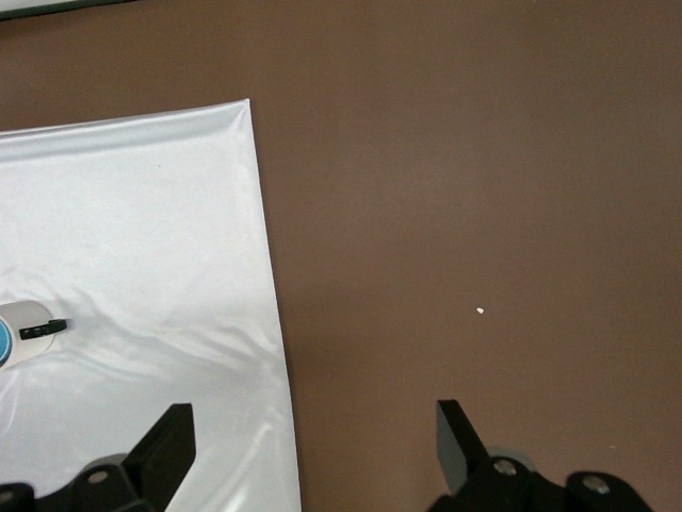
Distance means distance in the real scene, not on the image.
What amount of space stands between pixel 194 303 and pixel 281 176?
23.4 centimetres

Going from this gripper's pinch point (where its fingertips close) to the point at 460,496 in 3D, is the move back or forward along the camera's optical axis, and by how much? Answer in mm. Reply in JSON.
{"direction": "back", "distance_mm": 71}

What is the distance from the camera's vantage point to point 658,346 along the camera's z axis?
61.3 centimetres

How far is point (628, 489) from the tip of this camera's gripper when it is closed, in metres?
0.103

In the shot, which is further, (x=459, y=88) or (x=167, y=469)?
(x=459, y=88)

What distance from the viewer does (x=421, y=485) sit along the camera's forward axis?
63.6 cm

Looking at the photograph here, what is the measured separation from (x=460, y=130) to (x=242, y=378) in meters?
0.495

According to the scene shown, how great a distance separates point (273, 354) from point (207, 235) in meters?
0.207

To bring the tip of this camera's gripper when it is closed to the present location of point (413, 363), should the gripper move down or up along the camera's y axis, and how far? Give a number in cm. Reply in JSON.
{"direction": "down", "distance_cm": 10.0}

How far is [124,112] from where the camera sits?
612 millimetres

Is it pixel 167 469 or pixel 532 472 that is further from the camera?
pixel 167 469

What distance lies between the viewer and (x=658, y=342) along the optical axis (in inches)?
24.14

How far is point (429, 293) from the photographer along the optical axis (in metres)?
0.617

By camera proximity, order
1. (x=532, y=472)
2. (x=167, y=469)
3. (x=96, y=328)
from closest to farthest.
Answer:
1. (x=532, y=472)
2. (x=167, y=469)
3. (x=96, y=328)

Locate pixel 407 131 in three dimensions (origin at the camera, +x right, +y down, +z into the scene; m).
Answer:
(0.094, -0.184, 0.603)

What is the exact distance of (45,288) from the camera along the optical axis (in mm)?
632

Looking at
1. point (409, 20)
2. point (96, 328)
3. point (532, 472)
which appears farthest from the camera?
point (96, 328)

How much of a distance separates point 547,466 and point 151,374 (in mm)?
627

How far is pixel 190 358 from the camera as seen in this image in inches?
24.94

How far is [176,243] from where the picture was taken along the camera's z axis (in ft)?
2.044

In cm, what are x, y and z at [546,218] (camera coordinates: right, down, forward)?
(29.9, -5.8, 60.5)

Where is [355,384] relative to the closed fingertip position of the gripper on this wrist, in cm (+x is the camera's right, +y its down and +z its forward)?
(2.9, 13.4, 46.5)

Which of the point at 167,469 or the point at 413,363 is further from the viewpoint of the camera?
the point at 413,363

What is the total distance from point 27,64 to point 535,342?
86.8cm

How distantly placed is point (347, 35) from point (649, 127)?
45.8 centimetres

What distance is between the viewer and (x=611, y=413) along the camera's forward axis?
0.622 meters

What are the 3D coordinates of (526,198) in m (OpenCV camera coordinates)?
(0.270, -0.086, 0.604)
